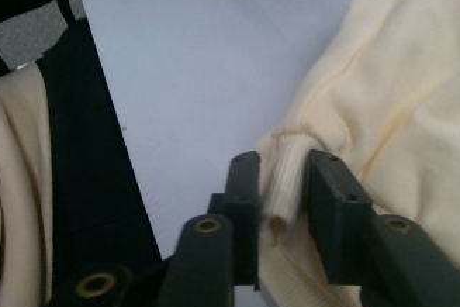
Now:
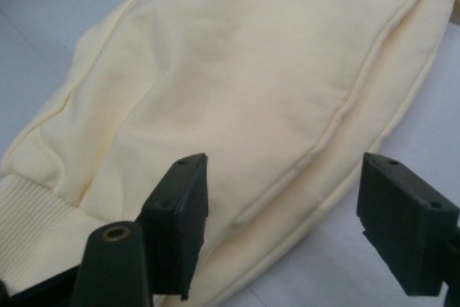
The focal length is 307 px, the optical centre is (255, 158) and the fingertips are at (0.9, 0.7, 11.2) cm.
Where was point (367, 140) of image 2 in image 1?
out of view
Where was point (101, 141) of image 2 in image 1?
[386, 121]
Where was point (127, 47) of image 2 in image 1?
[427, 14]
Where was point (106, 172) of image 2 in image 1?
[399, 158]
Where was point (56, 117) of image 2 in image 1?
[343, 80]
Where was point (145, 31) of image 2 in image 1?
[451, 0]
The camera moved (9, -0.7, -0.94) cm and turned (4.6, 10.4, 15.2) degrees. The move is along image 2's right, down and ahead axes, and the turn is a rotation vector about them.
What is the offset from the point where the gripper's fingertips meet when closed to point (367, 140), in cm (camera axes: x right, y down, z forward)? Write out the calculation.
Match in image 1: out of view, so can't triangulate
Depth ≈ 14.9 cm
Right of the camera = (x - centre x) × depth / focal length = (367 - 255) × 14.9 / 307 = 5.4 cm
Down from the camera = (y - centre y) × depth / focal length = (140 - 158) × 14.9 / 307 = -0.9 cm
Offset = (right, down, depth) - fingertips = (5.4, -0.9, 14.9) - (0.9, 0.7, 11.2) = (4.5, -1.6, 3.7) cm
Between the fingers? no
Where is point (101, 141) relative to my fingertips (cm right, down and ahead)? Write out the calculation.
Match in image 1: (386, 121)
Lens distortion: small
Without the rotation = (386, 121) rotated by (-4.6, -10.4, -15.2) degrees = (314, 123)
Parallax in x = 314 - 101 = 213 px
Pixels from centre = 314 - 255 = 59 px
Depth = (focal length × move right - pixels from centre × move ahead) / parallax = (307 × 9 - 59 × (-0.94)) / 213 = (2763 - (-55.46)) / 213 = 2818.46 / 213 = 13.2 cm
Right of the camera = (x - centre x) × depth / focal length = (101 - 255) × 13.2 / 307 = -6.6 cm
Down from the camera = (y - centre y) × depth / focal length = (141 - 158) × 13.2 / 307 = -0.7 cm
Offset = (right, down, depth) - fingertips = (-6.6, -0.7, 13.2) - (0.9, 0.7, 11.2) = (-7.5, -1.4, 2.0) cm
Between the fingers? no
